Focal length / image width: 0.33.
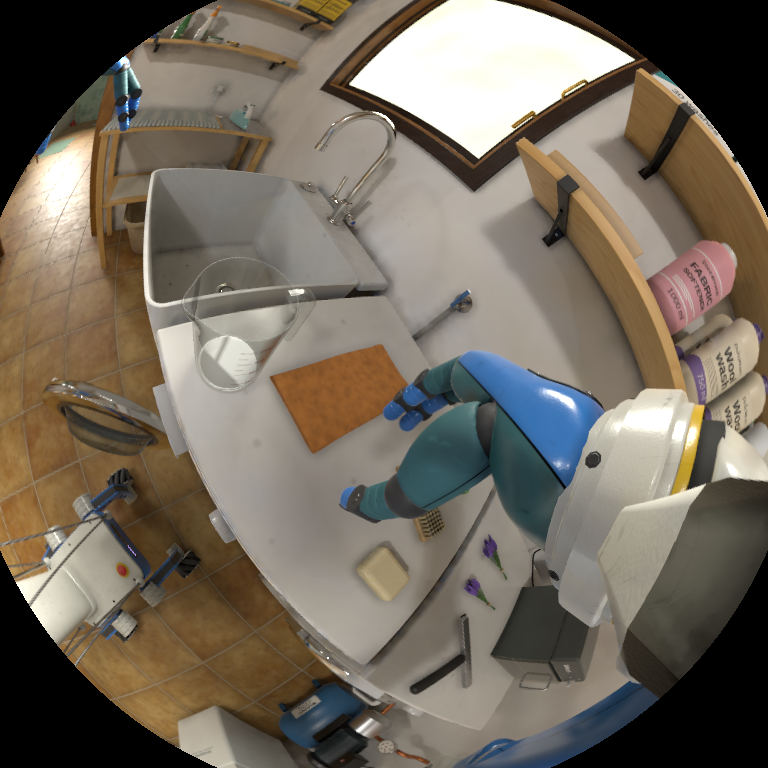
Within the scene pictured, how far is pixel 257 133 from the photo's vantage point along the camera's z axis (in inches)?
28.27

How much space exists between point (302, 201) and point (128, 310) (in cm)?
111.3

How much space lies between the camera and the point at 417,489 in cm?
8.9

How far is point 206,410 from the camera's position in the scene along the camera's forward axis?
0.898 ft

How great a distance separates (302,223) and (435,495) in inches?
33.00

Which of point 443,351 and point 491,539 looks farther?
point 443,351

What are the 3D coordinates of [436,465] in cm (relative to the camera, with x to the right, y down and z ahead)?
(1.8, 2.8, 8.3)

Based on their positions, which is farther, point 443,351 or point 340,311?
point 443,351

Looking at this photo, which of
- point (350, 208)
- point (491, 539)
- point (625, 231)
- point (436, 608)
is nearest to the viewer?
point (625, 231)

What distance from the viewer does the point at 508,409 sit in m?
0.070

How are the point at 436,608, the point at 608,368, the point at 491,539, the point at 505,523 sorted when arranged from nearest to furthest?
the point at 436,608
the point at 608,368
the point at 491,539
the point at 505,523

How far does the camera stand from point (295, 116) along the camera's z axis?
2.188ft

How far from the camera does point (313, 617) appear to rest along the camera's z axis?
0.226 meters

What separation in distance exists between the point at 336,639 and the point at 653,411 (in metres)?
0.421

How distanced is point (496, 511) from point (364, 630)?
1.491ft

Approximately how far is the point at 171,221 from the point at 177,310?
1.862 feet

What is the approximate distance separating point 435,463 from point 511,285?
55.6 centimetres

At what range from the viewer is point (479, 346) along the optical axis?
0.594 meters

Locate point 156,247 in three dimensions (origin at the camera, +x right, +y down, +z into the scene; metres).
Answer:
(-0.765, -0.459, 0.510)

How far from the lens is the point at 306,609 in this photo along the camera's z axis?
0.747 ft

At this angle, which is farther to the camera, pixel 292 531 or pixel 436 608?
pixel 436 608

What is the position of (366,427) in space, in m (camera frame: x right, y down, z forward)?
(-0.030, 0.075, 0.431)

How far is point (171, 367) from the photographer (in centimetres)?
25.8
